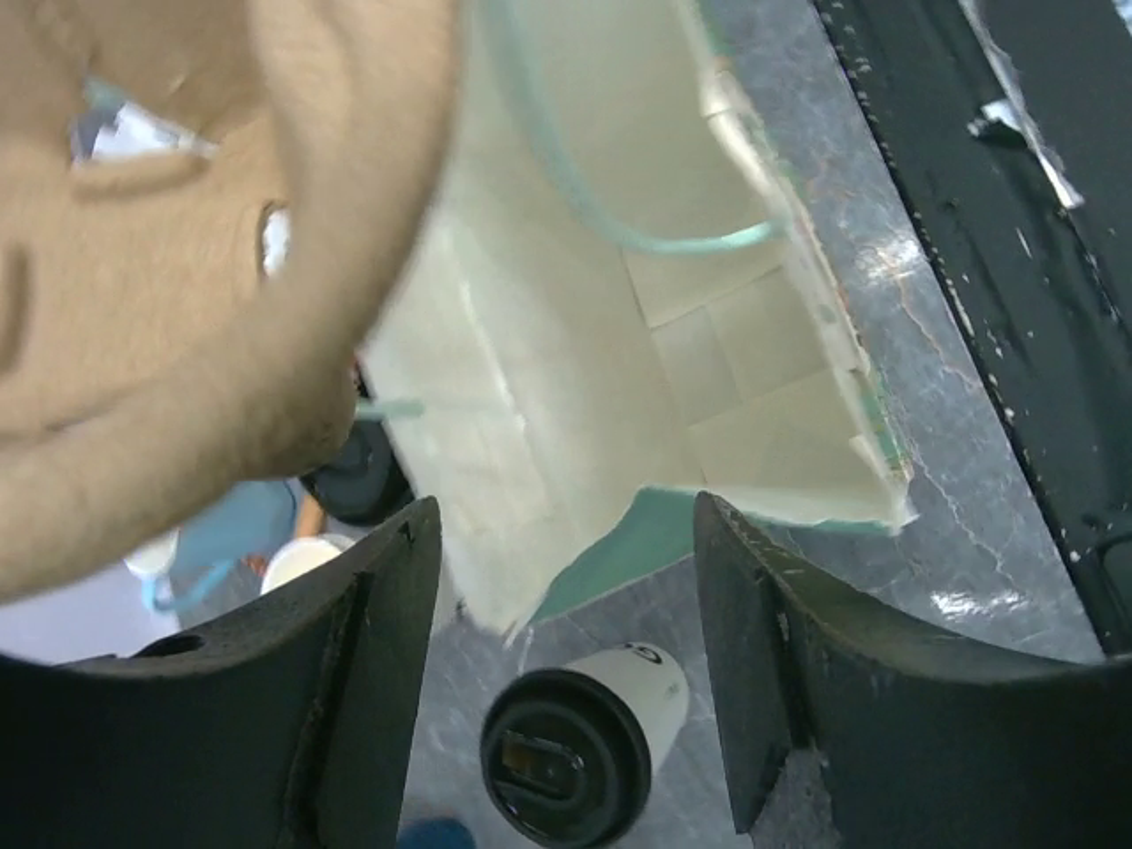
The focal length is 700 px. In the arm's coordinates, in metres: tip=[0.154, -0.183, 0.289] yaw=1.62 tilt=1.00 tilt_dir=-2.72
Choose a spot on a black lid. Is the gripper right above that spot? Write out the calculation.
Black lid: at (563, 747)
Where the gripper would land: (820, 469)
Offset right in the picture ≈ -0.095 m
Offset up in the picture ≈ -0.128 m
Picture right, in the arm's axes = (cos(yaw), sin(yaw)) = (cos(1.62), sin(1.62)) = (-0.049, 0.999)
Picture up, in the arm's axes = (-sin(yaw), cos(yaw)) = (-0.999, -0.049)
Move = offset right · picture right + offset up · picture up = -0.095 · (-0.049, 0.999) + (-0.128) · (-0.999, -0.049) = (0.133, -0.089) m
New position = tip + move = (0.154, -0.183) + (0.133, -0.089) = (0.287, -0.272) m
Length of the move = √(0.133² + (-0.089)²) = 0.160 m
Lined up (within 0.02 m)? 0.160 ≥ 0.02, so no
